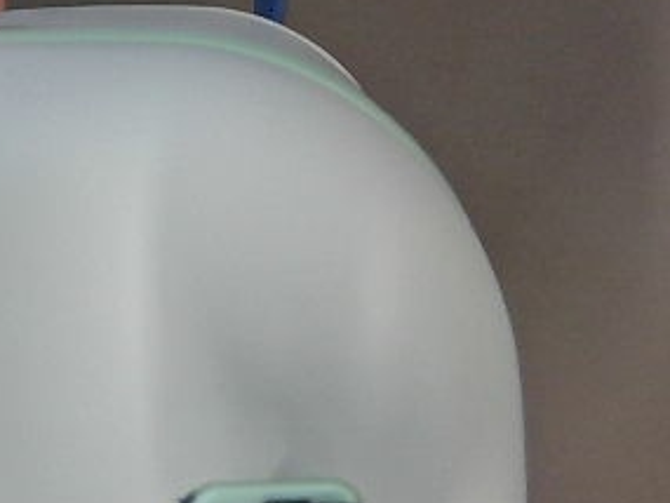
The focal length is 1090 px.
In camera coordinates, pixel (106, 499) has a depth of 16.2 centimetres.
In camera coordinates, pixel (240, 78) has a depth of 16.6 centimetres.
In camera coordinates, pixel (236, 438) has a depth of 16.4 centimetres.
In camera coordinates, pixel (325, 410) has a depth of 16.6 centimetres.
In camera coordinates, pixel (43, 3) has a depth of 31.8 centimetres.
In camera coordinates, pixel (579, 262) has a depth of 35.2 centimetres.
